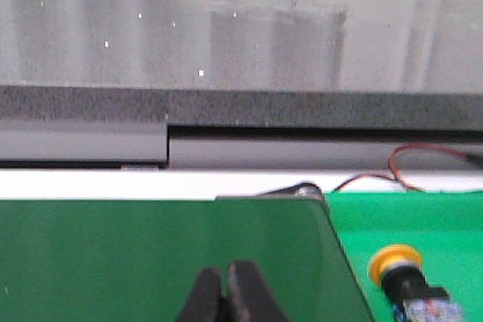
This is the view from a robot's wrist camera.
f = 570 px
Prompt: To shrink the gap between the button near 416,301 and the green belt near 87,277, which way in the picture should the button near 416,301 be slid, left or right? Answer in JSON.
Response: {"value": "left"}

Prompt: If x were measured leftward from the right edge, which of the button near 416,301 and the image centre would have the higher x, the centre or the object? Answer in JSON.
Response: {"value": "the centre"}

